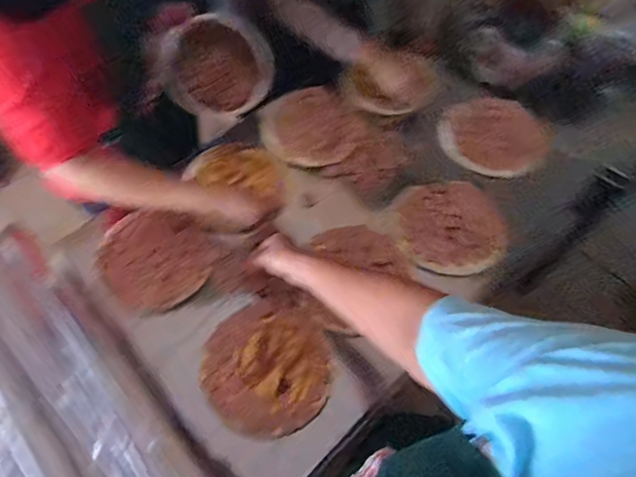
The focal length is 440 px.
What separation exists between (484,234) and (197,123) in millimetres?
583

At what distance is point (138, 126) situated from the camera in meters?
0.80

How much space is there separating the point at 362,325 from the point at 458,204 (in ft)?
1.29

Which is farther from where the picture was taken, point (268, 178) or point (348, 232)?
point (268, 178)

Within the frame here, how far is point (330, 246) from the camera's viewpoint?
798 millimetres

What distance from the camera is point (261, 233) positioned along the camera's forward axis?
0.84 m

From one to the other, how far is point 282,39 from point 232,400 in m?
0.69

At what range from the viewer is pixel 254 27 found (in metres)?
0.86

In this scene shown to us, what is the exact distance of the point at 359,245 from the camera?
79.6 cm

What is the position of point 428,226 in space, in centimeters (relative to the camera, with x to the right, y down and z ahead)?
(20.6, -2.3, 81.5)

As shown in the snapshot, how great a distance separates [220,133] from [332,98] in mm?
246

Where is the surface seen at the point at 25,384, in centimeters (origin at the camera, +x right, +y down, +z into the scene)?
(-37.2, 18.5, 55.7)

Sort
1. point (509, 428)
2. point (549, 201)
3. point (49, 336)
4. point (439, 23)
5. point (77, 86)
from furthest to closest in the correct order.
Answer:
point (439, 23)
point (549, 201)
point (77, 86)
point (49, 336)
point (509, 428)

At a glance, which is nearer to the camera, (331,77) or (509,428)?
(509,428)

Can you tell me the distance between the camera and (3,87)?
2.057 ft

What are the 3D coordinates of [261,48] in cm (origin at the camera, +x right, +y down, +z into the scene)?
(-11.4, -38.3, 88.2)

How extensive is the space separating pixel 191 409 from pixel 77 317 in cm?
27.1

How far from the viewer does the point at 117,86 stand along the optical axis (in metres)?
0.77

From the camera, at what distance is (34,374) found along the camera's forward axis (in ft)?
1.85

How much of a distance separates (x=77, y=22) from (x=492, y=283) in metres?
0.80

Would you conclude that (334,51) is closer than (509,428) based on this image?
No

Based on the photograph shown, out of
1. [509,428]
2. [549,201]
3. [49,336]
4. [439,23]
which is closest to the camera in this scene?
[509,428]

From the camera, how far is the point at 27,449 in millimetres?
522
